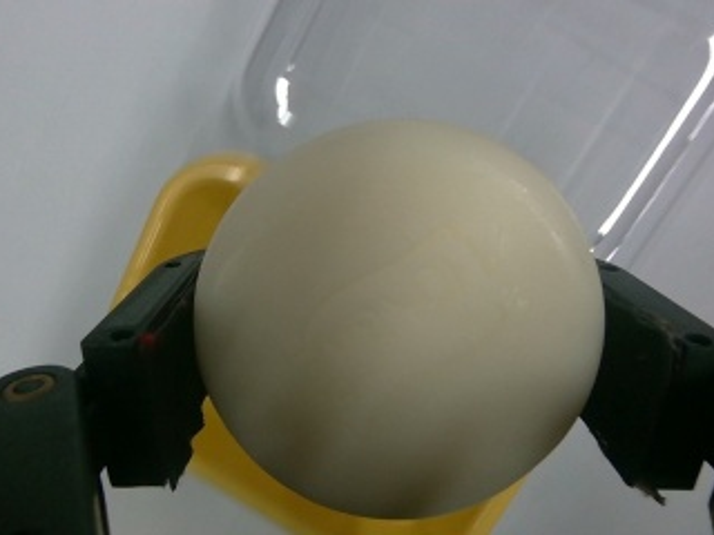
(1) Measure the straight-line distance from the surface at (338, 83) to the cream-white ball near (398, 319). [meters]
Solution: 0.116m.
(2) What distance separates the surface at (159, 308) from the camera (meters)?
Solution: 0.075m.
